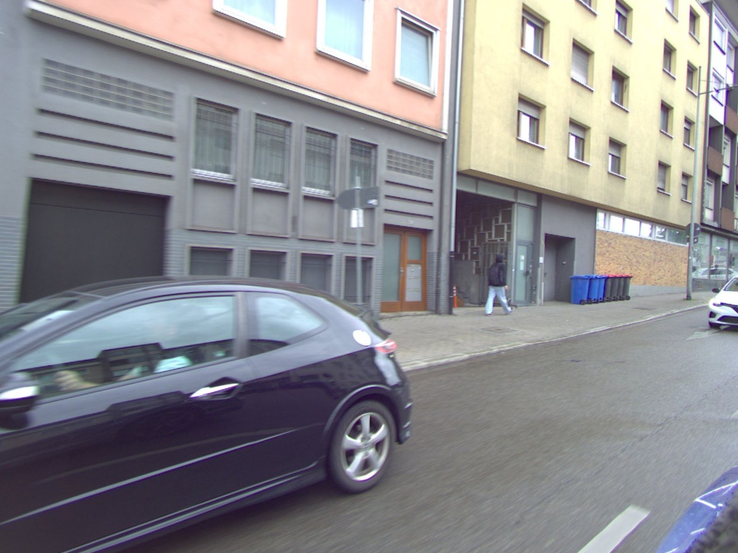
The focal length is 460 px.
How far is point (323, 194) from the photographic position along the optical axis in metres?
10.5

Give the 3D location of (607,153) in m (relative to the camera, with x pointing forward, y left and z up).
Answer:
(18.76, -9.28, 4.64)

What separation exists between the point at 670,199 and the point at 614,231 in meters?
5.04

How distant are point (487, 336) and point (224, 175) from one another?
634 cm

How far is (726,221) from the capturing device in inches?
1124

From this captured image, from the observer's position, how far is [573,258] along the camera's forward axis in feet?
61.5

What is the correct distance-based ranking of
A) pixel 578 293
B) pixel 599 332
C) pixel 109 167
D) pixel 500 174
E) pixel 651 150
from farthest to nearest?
1. pixel 651 150
2. pixel 578 293
3. pixel 500 174
4. pixel 599 332
5. pixel 109 167

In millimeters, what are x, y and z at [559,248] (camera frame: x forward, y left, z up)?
(19092, -7569, 1068)

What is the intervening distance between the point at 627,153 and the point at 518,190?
737 cm

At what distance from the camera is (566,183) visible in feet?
55.1

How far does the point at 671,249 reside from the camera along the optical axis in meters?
24.9

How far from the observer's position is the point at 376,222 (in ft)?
38.1

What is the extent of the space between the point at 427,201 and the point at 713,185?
24.5m

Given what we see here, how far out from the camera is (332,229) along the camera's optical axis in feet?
35.4

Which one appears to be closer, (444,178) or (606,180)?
(444,178)

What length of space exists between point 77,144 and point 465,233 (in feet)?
43.9

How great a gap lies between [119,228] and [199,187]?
5.33 ft

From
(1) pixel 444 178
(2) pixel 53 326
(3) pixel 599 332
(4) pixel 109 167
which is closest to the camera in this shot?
(2) pixel 53 326

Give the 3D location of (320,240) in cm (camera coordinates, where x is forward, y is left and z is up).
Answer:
(1054, 113, 79)

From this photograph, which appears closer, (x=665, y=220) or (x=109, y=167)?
(x=109, y=167)

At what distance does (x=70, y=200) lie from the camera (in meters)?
7.55

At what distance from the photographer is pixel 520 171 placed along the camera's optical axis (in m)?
15.0
